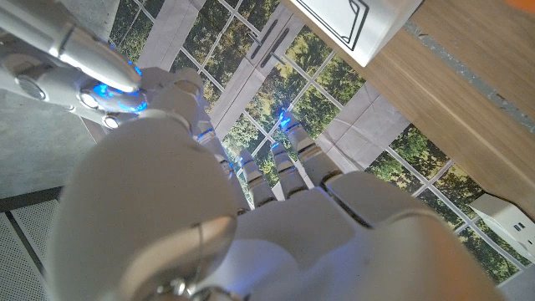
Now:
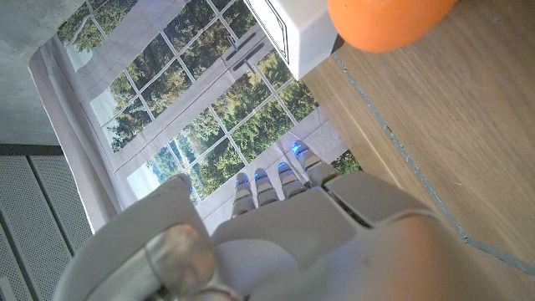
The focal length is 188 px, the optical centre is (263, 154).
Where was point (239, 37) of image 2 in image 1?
[260, 29]
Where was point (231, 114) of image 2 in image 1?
[268, 114]
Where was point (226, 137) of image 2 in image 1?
[267, 139]
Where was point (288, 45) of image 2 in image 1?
[363, 29]
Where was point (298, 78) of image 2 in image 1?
[366, 64]
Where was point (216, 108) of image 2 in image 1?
[250, 111]
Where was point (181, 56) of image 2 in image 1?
[206, 67]
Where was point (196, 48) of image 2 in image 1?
[218, 54]
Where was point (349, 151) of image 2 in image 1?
[411, 125]
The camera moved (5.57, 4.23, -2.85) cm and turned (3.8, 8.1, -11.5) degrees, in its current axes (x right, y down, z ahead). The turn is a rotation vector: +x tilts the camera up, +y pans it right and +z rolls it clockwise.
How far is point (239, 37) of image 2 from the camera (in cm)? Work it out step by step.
Same point in image 1: (260, 29)
Lens distortion: small, but non-square pixels can throw off triangulation
Estimated depth ≈ 61.5 cm
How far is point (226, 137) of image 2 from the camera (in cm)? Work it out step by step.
Same point in image 1: (267, 139)
Lens distortion: small
With the camera's turn undone = (267, 139) rotated by (-3.8, -8.1, 11.5) degrees = (242, 150)
Parallax in x = 242 − 226 = 16 px
Pixels from centre = 242 − 263 = -21 px
Depth = (focal length × move right − pixels from centre × move ahead) / parallax = (188 × 5.57 − (-21) × (-2.85)) / 16 = (1047.16 − 59.85) / 16 = 987.31 / 16 = 61.7 cm
